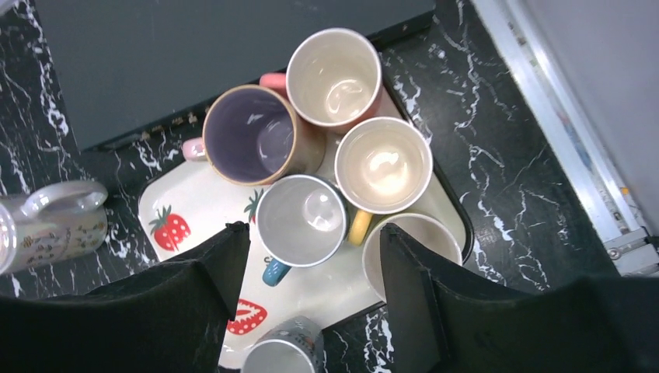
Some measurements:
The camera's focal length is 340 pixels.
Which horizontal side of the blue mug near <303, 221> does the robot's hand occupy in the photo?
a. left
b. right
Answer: b
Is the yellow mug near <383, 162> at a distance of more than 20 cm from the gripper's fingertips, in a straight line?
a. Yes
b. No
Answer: a
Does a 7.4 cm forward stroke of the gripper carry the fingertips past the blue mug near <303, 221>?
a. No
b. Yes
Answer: a
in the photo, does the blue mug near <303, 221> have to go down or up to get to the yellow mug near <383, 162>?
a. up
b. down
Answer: a
